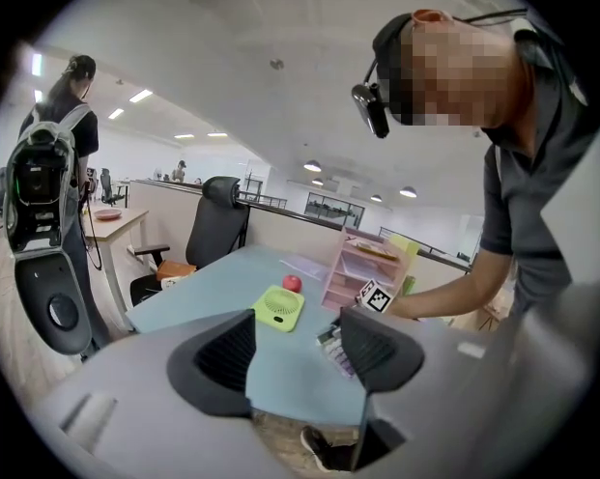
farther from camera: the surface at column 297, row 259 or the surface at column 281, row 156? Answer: surface at column 281, row 156
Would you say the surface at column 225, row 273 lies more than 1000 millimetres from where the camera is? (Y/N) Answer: N
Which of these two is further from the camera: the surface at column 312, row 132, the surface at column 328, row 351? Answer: surface at column 312, row 132
